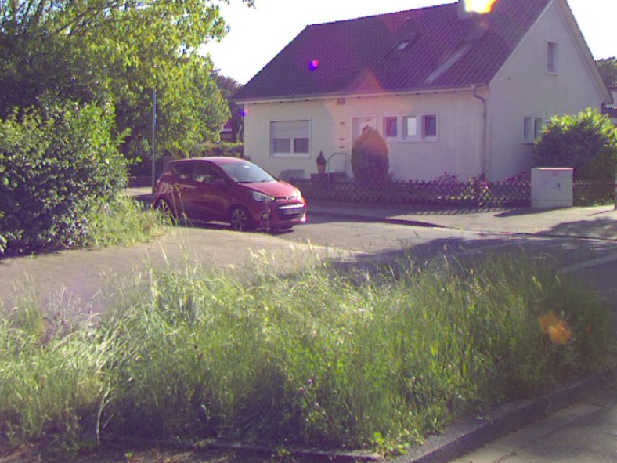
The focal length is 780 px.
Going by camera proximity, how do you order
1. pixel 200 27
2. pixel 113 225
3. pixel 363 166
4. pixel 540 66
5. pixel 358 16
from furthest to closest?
pixel 358 16 > pixel 540 66 > pixel 363 166 > pixel 200 27 > pixel 113 225

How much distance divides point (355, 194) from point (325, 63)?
9522mm

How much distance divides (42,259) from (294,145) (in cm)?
2161

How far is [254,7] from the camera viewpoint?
14.1 m

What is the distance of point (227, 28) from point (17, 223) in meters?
9.00

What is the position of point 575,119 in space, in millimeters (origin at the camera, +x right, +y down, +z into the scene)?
(8308, -3490, 26491)

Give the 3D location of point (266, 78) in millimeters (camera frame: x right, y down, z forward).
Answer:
(-1738, -6041, 31932)

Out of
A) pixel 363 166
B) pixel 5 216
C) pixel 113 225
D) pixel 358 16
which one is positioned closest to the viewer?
pixel 5 216

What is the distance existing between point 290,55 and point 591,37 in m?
11.3

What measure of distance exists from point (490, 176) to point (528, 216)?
17.7 feet

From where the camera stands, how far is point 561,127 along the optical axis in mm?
26310

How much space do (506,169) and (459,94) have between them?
2.72 metres

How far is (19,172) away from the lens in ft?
31.1

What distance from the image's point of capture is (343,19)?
33.9 m

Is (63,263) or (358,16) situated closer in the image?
(63,263)

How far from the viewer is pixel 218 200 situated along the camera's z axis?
16.4 metres

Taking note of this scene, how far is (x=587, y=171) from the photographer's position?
2536cm

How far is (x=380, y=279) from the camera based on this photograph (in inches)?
311

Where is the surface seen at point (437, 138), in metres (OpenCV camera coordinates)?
(4.14, -3.01, 26.72)

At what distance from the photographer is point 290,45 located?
3413 cm

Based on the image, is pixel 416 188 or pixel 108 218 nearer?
pixel 108 218

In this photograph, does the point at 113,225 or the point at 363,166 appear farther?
the point at 363,166

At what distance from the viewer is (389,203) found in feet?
73.4
